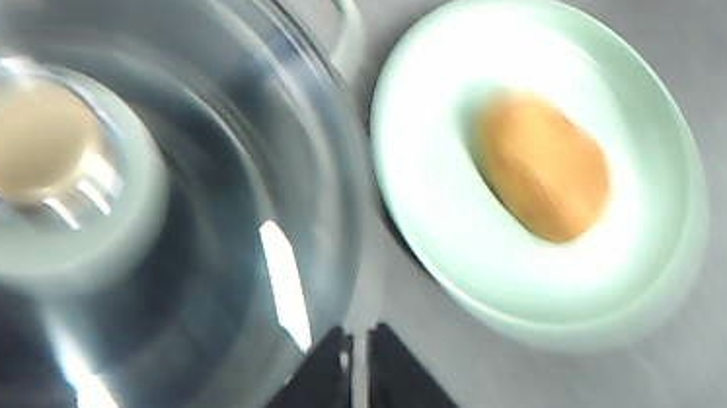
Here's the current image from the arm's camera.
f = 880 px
Q: If the potato at pixel (544,166) were set centered on the green plate at pixel (591,293), would some of the green plate at pixel (591,293) still show around it when seen from above?
A: yes
Q: Nudging the green plate at pixel (591,293) so it sits nearer the image's vertical centre line means moving it which way, right or left?
A: left
Q: Is the pixel column number of the potato at pixel (544,166) lower than that of the image's centre column?
A: no
Q: To retreat from the potato at pixel (544,166), should a gripper at the image's centre head right or left in the picture?
A: left
